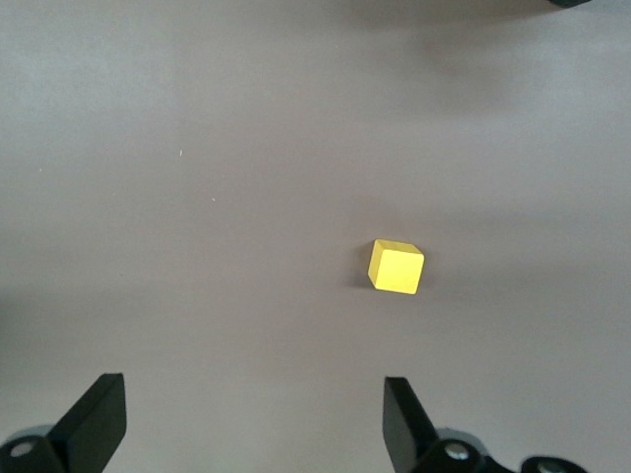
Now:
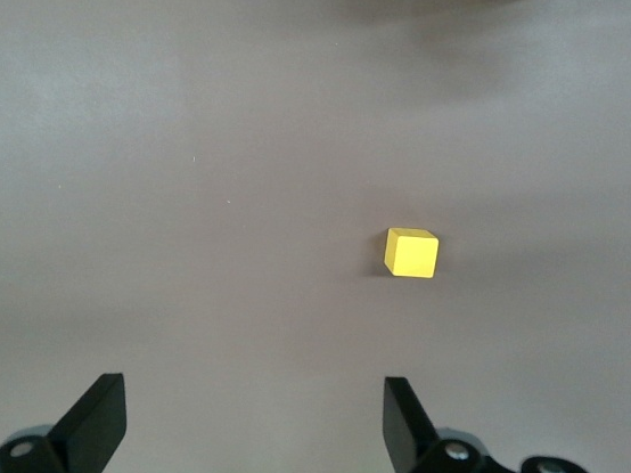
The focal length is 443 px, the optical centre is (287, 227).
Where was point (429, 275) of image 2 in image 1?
[412, 291]
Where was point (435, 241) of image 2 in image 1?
[421, 256]
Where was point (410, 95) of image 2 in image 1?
[408, 105]
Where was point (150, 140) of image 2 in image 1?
[138, 130]
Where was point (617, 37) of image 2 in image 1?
[623, 64]
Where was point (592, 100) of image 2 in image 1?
[592, 127]
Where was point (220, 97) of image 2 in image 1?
[212, 91]
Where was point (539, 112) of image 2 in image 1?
[537, 134]
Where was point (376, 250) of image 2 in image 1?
[360, 261]
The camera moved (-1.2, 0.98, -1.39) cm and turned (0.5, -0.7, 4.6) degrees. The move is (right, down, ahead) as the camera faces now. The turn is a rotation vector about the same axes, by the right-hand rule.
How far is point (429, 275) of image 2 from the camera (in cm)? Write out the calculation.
Match in image 1: (412, 291)
Lens distortion: small
With the camera's turn undone = (412, 291) rotated by (-0.5, 0.7, -4.6) degrees = (423, 285)
Disparity in y = 285 − 275 = 10 px
Pixels from centre = 285 − 227 = 58 px
Depth = (focal length × move down − pixels from centre × move ahead) / disparity = (443 × 0.98 − 58 × (-1.39)) / 10 = (434.14 − (-80.62)) / 10 = 514.76 / 10 = 51.5 cm
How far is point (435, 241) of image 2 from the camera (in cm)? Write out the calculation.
Match in image 1: (421, 256)
Lens distortion: small
With the camera's turn undone = (421, 256) rotated by (-0.5, 0.7, -4.6) degrees = (429, 249)
Disparity in y = 249 − 241 = 8 px, too small to triangulate
Depth by eye ≈ 50.3 cm
